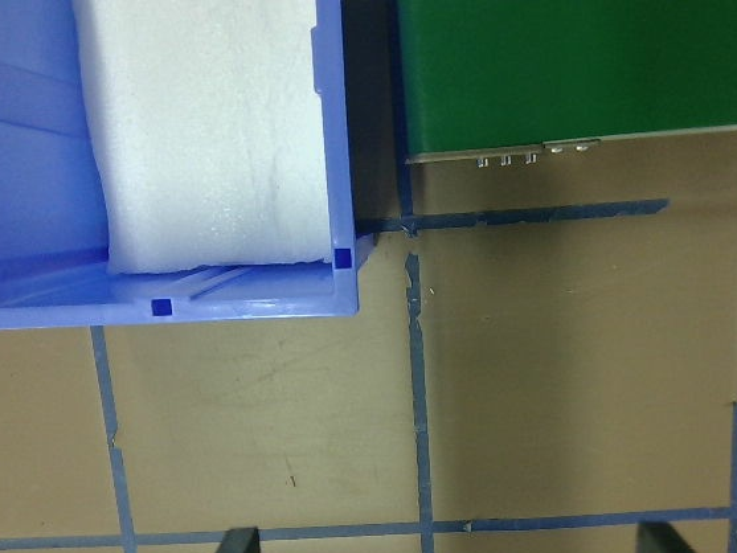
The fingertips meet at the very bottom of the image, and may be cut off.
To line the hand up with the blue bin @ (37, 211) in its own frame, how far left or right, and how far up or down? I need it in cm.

22.1 centimeters left; 9.8 centimeters up

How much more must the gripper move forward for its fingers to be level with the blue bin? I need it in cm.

20.5 centimeters

